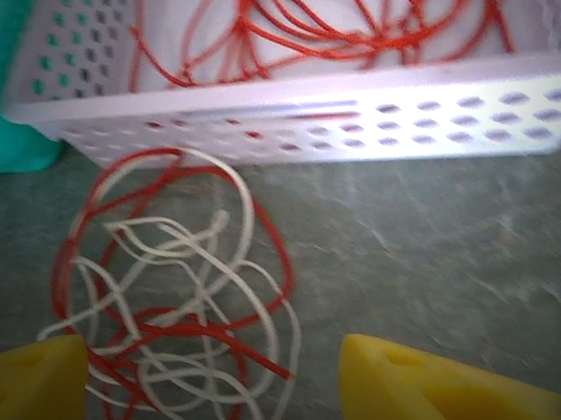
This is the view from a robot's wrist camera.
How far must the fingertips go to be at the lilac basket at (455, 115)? 14.8 cm
